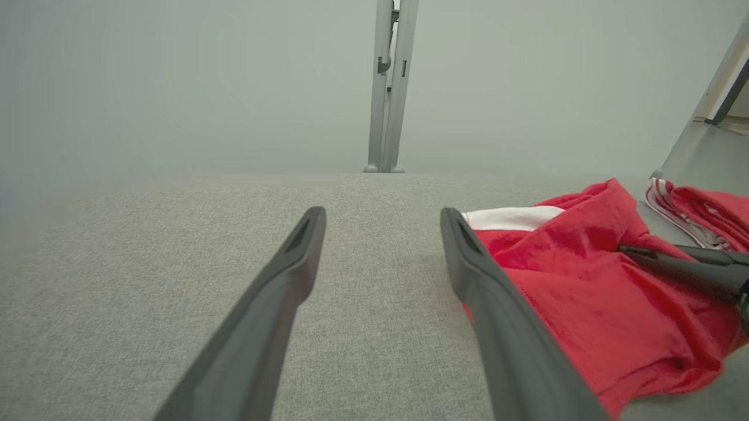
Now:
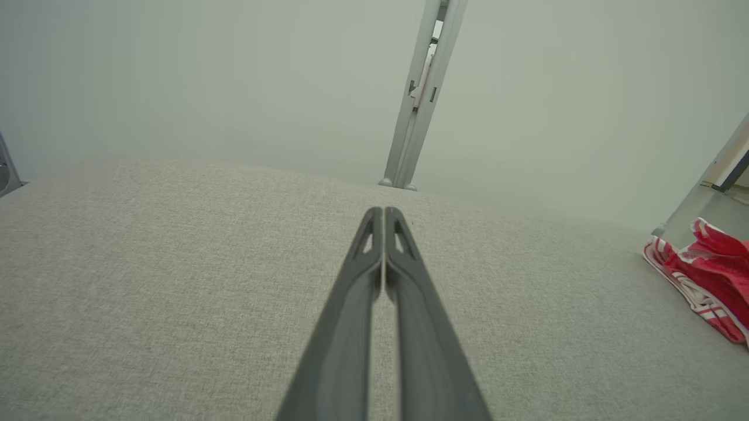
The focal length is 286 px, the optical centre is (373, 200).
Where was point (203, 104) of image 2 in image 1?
[166, 118]
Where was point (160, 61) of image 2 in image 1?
[112, 80]
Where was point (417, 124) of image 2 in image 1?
[393, 103]
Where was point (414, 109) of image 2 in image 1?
[388, 89]
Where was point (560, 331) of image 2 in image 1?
hidden
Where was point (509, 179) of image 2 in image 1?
[497, 145]
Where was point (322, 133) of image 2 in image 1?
[295, 128]
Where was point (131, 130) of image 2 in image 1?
[98, 158]
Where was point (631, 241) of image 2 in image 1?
[631, 189]
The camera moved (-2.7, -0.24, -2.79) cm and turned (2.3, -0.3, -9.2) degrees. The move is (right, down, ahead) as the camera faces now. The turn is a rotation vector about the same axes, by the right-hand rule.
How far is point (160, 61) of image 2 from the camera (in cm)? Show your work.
In image 1: (112, 80)
Lens distortion: too large to triangulate
Depth by eye ≈ 61.1 cm
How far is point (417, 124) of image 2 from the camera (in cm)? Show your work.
In image 1: (393, 103)
Lens distortion: small
Without the rotation = (393, 103) rotated by (-2.3, 0.3, 9.2) degrees = (408, 120)
Disparity in x = 408 − 417 = -9 px, too small to triangulate
Depth by eye ≈ 72.0 cm
